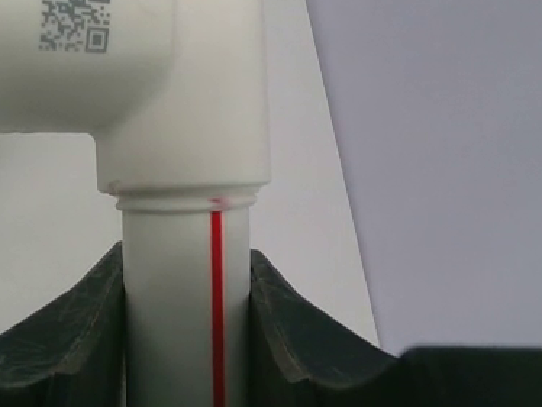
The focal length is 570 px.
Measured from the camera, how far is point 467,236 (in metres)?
0.620

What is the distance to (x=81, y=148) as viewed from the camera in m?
0.484

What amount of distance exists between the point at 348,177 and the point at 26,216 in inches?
15.59

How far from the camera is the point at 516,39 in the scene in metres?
0.517

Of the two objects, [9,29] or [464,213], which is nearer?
[9,29]

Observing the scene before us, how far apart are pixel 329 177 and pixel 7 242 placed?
0.383m

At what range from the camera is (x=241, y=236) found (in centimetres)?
11.0

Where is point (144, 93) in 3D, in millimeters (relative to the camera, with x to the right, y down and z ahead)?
(-21, -19, 94)

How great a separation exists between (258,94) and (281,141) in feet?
1.757

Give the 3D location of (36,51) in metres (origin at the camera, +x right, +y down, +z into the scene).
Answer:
(-0.034, -0.022, 0.078)

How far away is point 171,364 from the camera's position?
10.6 cm

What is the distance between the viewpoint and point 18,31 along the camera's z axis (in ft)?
0.248

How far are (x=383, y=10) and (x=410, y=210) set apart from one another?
22.0 cm

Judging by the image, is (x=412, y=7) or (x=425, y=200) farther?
(x=425, y=200)

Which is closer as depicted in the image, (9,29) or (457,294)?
(9,29)

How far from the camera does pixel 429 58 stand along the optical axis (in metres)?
0.582

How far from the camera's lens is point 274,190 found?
2.083 feet
